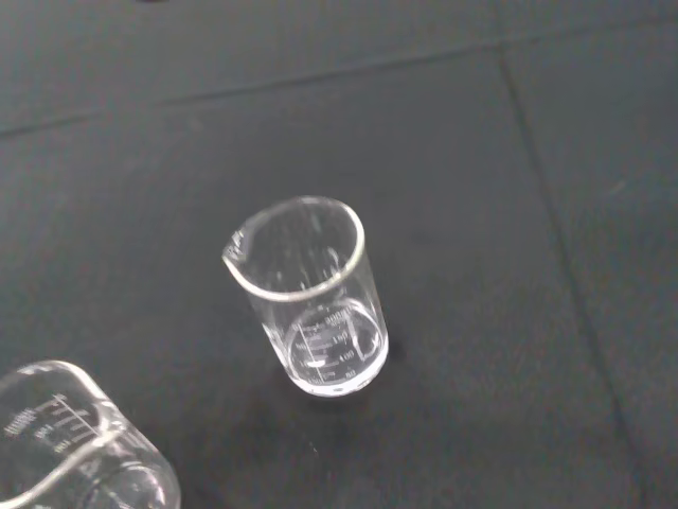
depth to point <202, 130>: 57.2 cm
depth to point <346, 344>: 33.4 cm
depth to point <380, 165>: 49.2 cm
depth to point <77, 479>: 27.0 cm
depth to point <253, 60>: 63.6 cm
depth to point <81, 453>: 25.4 cm
